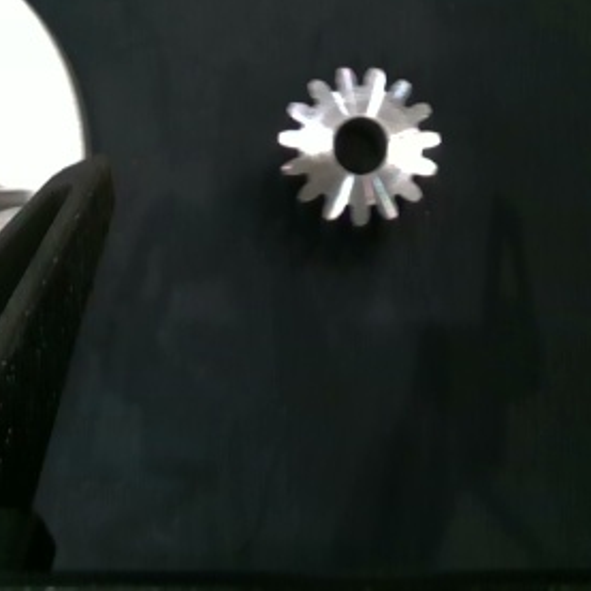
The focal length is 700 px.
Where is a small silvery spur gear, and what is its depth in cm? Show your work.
Pixel: (359, 141)
Edges: (359, 86), (359, 225)
Size in the image = 225 - 86 = 139 px
Actual size ≈ 3.7 cm
Distance from the camera = focal length * actual size / size in the image = 700 * 3.7 / 139 = 18.6 cm
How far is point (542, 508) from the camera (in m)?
0.213
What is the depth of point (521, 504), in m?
0.213
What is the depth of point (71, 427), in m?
0.209
